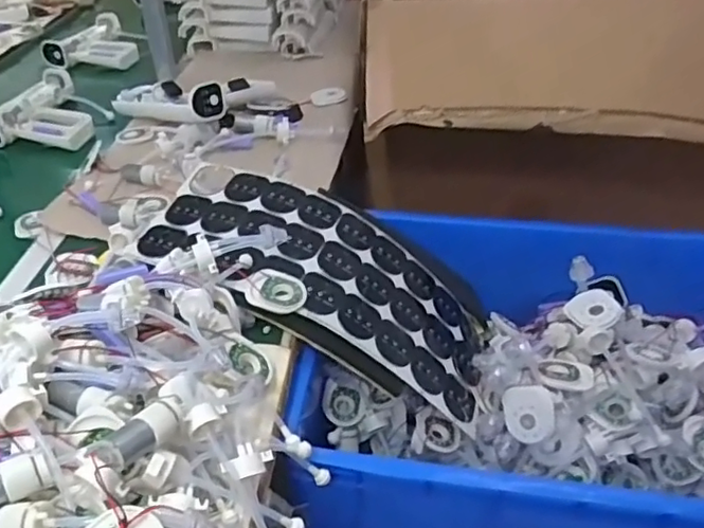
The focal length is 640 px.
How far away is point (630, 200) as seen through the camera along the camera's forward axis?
1.261 metres

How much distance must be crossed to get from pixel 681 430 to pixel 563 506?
0.202 m

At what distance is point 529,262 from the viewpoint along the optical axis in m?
0.884

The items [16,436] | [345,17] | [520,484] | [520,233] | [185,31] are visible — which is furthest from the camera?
[345,17]

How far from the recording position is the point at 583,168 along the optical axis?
4.153 ft

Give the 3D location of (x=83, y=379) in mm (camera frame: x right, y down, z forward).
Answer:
(-202, 86, 461)

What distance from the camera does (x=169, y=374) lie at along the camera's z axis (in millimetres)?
502

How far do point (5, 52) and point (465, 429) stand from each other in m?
1.271

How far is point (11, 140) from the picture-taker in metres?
1.004

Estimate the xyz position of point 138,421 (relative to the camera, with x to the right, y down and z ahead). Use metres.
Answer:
(-0.146, 0.107, 0.419)

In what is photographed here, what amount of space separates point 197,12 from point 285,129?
45.3cm

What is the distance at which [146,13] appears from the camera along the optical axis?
43.61 inches

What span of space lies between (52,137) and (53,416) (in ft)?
2.221

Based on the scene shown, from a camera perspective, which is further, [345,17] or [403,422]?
[345,17]

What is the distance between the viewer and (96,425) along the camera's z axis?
431 millimetres

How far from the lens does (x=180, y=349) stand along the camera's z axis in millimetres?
560

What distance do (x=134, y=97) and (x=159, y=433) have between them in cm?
77.7

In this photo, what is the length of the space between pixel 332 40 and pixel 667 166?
64.0 cm

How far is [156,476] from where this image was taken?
0.408 m

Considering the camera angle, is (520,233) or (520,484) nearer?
(520,484)

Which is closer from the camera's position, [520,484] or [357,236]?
[520,484]

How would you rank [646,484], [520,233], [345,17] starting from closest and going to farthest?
[646,484]
[520,233]
[345,17]

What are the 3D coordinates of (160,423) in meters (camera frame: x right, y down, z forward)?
(-0.131, 0.109, 0.421)
